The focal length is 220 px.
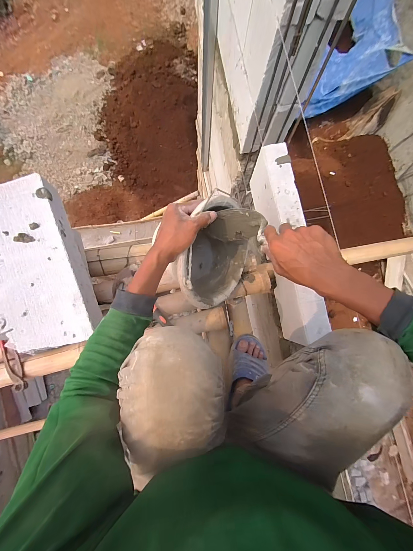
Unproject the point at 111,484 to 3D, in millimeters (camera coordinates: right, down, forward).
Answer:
(-111, 247, 250)

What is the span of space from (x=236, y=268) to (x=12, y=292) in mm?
501

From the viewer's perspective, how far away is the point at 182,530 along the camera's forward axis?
0.195m

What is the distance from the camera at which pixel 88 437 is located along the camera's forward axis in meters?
0.271

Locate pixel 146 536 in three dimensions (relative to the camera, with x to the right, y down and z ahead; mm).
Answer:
(-54, 239, 190)

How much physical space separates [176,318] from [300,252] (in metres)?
0.415

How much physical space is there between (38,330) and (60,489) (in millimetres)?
303

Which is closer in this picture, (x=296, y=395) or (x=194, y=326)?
(x=296, y=395)

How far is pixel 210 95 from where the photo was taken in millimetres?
1197

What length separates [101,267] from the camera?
0.644m

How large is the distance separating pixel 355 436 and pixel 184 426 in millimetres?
225

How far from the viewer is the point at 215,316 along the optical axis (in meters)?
0.630

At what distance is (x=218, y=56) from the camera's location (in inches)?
39.20

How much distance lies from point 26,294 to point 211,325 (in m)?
0.425

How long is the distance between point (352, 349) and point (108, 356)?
35.2 cm

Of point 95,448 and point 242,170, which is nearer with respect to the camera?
point 95,448

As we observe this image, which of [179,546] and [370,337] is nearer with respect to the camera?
[179,546]

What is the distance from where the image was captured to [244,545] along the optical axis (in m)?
0.182

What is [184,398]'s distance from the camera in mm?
238

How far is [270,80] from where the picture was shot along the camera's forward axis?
1.951 ft

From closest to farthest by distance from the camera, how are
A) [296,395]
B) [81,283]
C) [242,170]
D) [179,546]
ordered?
[179,546] < [296,395] < [81,283] < [242,170]

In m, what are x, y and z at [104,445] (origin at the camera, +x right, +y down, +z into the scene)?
(-0.131, 0.221, 0.277)

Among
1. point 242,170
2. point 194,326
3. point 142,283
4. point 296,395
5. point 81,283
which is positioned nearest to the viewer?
point 296,395
